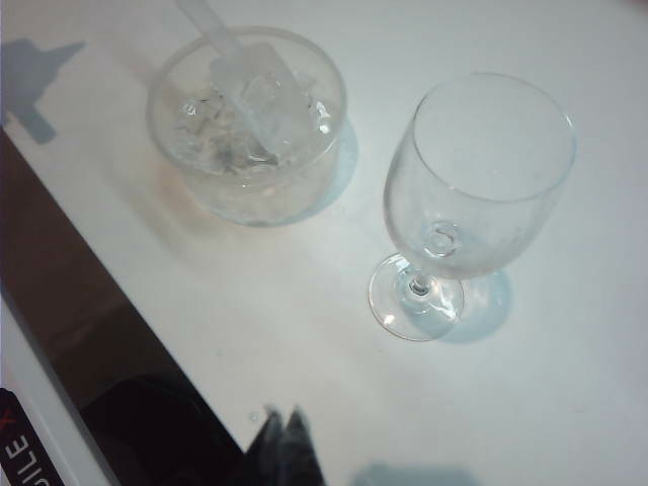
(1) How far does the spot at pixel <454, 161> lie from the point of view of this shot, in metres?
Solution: Roughly 0.213 metres.
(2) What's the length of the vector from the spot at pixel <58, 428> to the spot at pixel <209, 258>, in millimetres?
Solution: Roughly 160 millimetres.
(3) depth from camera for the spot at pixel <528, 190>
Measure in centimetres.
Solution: Roughly 19.9 centimetres.
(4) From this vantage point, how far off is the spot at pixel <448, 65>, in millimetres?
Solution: Roughly 468 millimetres.
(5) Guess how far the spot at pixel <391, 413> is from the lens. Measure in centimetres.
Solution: Roughly 33.1 centimetres.
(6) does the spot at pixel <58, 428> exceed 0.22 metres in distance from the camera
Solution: Yes.
